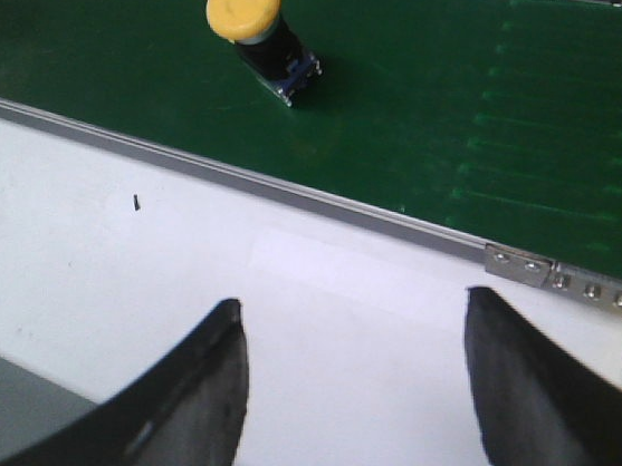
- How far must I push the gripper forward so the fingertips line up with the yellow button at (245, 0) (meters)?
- 0.166 m
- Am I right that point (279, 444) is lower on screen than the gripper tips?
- Yes
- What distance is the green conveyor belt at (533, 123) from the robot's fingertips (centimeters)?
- 21.3 cm
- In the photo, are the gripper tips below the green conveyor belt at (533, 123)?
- Yes
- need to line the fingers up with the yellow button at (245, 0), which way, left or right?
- Left
